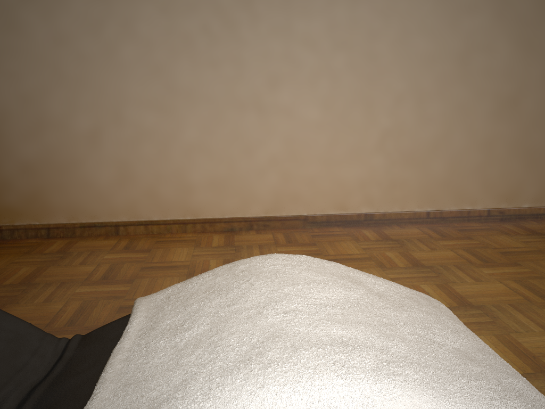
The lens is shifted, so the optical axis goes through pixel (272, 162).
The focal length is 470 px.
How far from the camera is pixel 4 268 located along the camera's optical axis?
264cm

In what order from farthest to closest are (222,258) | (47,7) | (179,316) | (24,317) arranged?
(47,7) → (222,258) → (24,317) → (179,316)

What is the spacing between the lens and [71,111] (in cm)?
317

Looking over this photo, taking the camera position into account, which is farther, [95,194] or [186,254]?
[95,194]

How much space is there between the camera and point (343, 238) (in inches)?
123

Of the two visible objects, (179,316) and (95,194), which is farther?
(95,194)

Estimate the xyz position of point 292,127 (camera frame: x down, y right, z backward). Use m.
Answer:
(-0.24, 0.14, -3.32)

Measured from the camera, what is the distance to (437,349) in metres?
0.83

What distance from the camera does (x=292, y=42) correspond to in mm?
3253

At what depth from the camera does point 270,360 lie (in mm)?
690

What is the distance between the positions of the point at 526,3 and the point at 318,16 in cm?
152

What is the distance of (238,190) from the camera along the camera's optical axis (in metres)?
3.34

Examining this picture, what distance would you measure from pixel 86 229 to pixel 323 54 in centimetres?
205

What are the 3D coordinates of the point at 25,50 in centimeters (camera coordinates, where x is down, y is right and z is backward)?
(-73, -163, -310)

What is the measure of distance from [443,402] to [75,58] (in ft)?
10.2

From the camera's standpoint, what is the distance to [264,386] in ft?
2.10

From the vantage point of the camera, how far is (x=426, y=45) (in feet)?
11.0

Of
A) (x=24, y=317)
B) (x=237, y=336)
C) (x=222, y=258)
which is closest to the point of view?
(x=237, y=336)

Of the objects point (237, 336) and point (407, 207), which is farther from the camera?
point (407, 207)

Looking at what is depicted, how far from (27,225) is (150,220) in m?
0.82

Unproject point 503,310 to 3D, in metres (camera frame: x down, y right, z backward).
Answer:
(0.63, 0.99, -2.01)

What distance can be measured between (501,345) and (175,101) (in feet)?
7.85

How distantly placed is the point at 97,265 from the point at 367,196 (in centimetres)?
188
